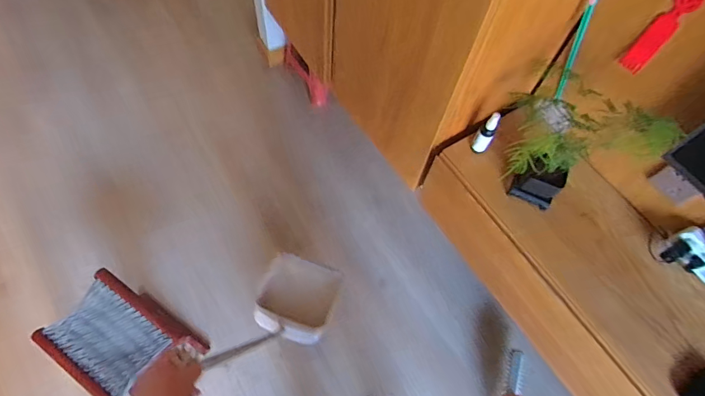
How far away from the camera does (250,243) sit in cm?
155.2

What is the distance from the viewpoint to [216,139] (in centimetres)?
173.7

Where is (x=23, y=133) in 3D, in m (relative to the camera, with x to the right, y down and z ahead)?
(-1.371, -0.266, 1.641)

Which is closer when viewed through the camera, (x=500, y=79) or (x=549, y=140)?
(x=549, y=140)

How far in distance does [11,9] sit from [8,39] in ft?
0.615

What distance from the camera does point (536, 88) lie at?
1065 mm

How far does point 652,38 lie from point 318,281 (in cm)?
102.8

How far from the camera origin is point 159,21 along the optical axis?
6.692 ft

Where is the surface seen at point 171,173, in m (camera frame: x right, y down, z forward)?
(-0.731, -0.098, 1.598)

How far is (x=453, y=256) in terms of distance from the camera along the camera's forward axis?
1.464 metres

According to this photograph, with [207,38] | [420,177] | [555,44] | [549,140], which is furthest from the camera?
[207,38]

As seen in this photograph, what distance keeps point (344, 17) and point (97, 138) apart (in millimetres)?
1209

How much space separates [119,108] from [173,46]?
17.15 inches

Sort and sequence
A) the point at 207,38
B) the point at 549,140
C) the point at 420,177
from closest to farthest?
the point at 549,140
the point at 420,177
the point at 207,38

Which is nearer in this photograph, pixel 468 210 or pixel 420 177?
pixel 468 210

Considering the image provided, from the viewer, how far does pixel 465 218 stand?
1.065 metres

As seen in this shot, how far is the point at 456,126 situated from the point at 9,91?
6.296ft

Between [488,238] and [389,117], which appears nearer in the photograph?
[488,238]

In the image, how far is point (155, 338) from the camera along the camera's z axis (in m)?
1.015

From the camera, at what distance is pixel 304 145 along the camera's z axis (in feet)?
5.344

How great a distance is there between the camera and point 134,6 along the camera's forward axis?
2.056m

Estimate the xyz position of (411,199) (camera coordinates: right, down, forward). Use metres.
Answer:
(0.225, 0.011, 1.547)

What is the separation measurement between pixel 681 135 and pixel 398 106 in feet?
2.066
